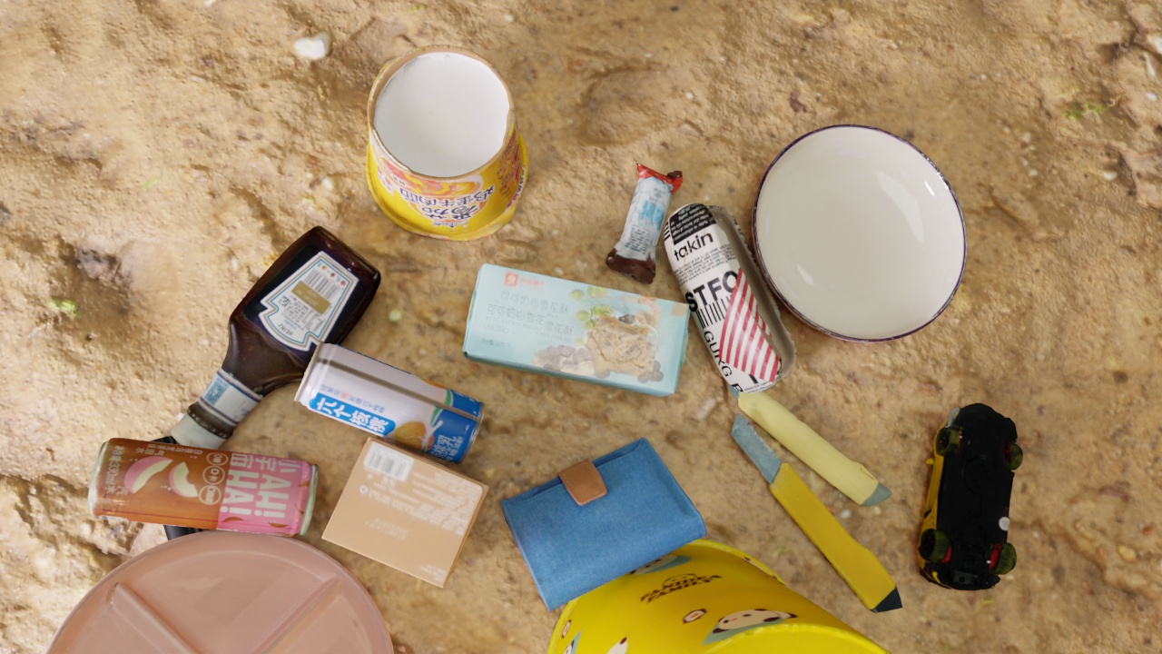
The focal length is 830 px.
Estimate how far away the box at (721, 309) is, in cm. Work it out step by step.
Edge pixels: (682, 206), (770, 388)
Physical size across the view ~ 16.8 cm
Apparent size = sqrt((770 - 682)**2 + (388 - 206)**2) = 202 px
Depth = focal length * physical size / apparent size = 830 * 16.8 / 202 = 69.0 cm
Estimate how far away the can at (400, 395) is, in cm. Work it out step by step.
Edge pixels: (306, 370), (476, 436)
Physical size across the view ~ 13.9 cm
Apparent size = sqrt((476 - 306)**2 + (436 - 370)**2) = 182 px
Depth = focal length * physical size / apparent size = 830 * 13.9 / 182 = 63.4 cm
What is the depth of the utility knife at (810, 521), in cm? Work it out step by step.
Edge pixels: (734, 418), (896, 609)
Physical size across the view ~ 20.6 cm
Apparent size = sqrt((896 - 734)**2 + (609 - 418)**2) = 250 px
Depth = focal length * physical size / apparent size = 830 * 20.6 / 250 = 68.4 cm
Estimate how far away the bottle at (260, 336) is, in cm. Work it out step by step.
Edge pixels: (346, 245), (183, 445)
Physical size across the view ~ 20.3 cm
Apparent size = sqrt((346 - 183)**2 + (445 - 245)**2) = 258 px
Depth = focal length * physical size / apparent size = 830 * 20.3 / 258 = 65.3 cm
